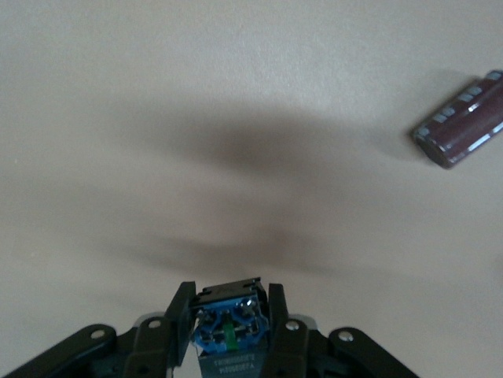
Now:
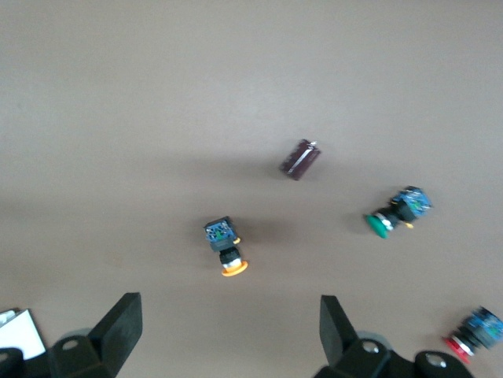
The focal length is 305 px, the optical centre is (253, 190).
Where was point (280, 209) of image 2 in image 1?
[383, 220]
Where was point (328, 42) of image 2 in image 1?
out of view
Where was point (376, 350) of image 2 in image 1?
on the gripper
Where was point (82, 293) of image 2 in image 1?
out of view
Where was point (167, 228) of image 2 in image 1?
[142, 216]
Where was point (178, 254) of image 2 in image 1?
[157, 269]
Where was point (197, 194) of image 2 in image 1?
[215, 158]
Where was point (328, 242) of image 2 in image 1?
[459, 302]
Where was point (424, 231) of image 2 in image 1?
out of view
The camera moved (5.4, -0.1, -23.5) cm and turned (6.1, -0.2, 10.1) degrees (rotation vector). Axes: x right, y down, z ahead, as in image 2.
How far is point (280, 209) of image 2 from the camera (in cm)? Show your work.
In image 1: (383, 220)
Lens distortion: small
With the camera's turn undone = (383, 220) rotated by (-6.1, 0.2, -10.1) degrees = (392, 229)
Disparity in x = 392 - 280 = 112 px
Pixels from centre = 392 - 253 = 139 px
Depth = (focal length * move right - pixels from centre * move ahead) / disparity = (305 * 5.4 - 139 * (-23.5)) / 112 = (1647 - (-3266.5)) / 112 = 4913.5 / 112 = 43.9 cm
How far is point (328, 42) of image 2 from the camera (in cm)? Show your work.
In image 1: out of view, so can't triangulate
Depth by eye: about 39.6 cm
